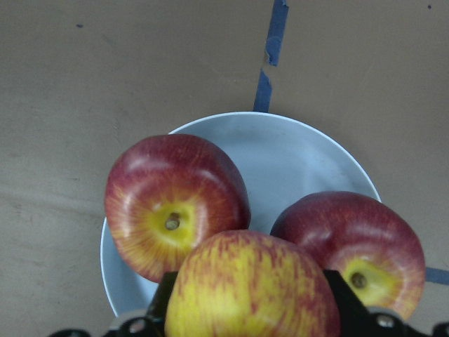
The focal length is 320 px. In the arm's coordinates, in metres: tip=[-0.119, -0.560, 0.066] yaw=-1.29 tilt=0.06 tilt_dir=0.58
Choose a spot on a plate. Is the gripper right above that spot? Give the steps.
Plate: pixel (287, 161)
Spot straight below the gripper: (245, 250)
Error right in the image ≈ 0.028 m
Error up in the image ≈ 0.062 m
Image right, in the arm's axes = (cos(yaw), sin(yaw)) = (cos(-1.29), sin(-1.29)) = (0.277, -0.961)
Image up, in the arm's axes = (-sin(yaw), cos(yaw)) = (0.961, 0.277)
Move = error right * image right + error up * image up = 0.028 * (0.277, -0.961) + 0.062 * (0.961, 0.277) = (0.067, -0.010) m
Target = tip + move = (-0.119, -0.560) + (0.067, -0.010) = (-0.052, -0.570) m
Length of the move = sqrt(0.067^2 + (-0.010)^2) = 0.068 m
Lined up (within 0.02 m)? 0.068 >= 0.02, so no
